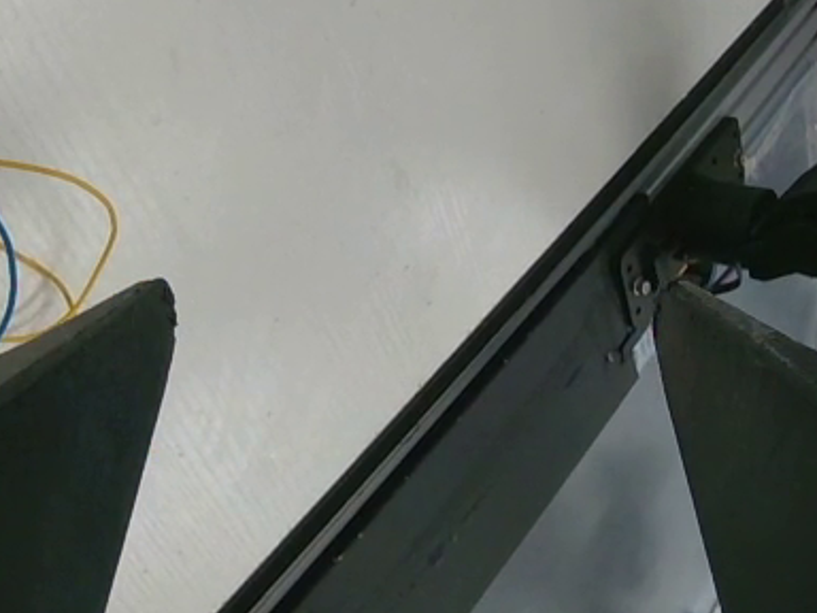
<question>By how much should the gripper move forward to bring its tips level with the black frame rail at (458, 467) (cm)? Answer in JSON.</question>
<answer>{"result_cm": 10.8}</answer>
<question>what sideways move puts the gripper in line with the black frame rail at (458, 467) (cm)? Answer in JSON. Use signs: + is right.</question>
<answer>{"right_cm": 2.4}</answer>
